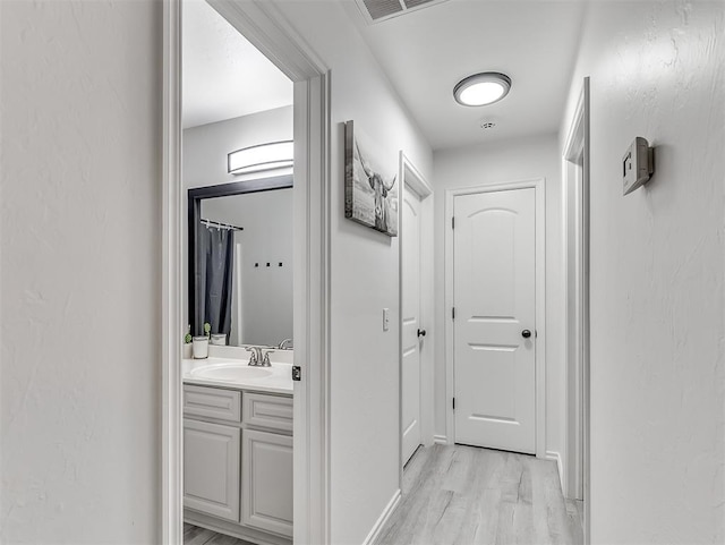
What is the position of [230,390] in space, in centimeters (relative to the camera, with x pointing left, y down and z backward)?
(65, 58, -202)

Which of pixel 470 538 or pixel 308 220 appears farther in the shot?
pixel 470 538

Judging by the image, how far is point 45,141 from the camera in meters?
0.65

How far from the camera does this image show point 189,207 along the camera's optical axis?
2887 millimetres

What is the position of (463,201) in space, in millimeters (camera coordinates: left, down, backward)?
(-836, -588, -3383)

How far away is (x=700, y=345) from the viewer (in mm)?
613

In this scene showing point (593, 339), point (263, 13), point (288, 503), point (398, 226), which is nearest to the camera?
point (263, 13)

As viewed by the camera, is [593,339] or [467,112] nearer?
[593,339]

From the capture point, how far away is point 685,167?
67 cm

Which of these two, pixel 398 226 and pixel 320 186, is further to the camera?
pixel 398 226

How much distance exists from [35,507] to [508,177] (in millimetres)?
3272

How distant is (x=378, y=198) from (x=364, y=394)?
95cm

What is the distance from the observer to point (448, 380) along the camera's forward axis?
11.2 ft

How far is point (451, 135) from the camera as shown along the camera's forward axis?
124 inches

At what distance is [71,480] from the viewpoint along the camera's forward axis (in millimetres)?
682

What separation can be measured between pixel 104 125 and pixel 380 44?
5.31ft

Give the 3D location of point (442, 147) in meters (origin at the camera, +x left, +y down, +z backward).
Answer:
(-0.66, -1.03, -3.40)

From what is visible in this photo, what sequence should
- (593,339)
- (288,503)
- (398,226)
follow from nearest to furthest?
(593,339) → (288,503) → (398,226)

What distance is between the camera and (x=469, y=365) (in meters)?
3.34

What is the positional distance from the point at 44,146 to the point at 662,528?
4.17 feet

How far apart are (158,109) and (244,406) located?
1530 mm

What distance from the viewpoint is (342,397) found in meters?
1.70

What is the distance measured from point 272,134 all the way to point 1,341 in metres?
2.29
